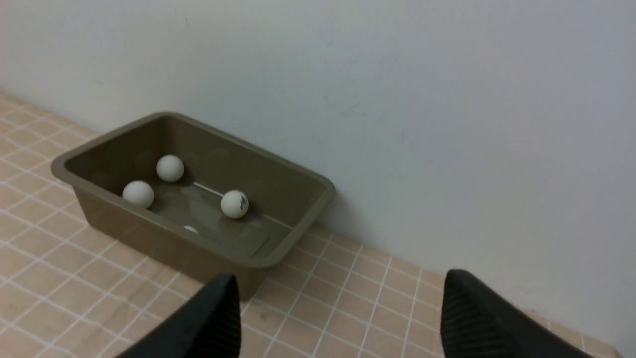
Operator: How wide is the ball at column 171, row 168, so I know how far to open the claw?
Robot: I'd put it at 0.041m.
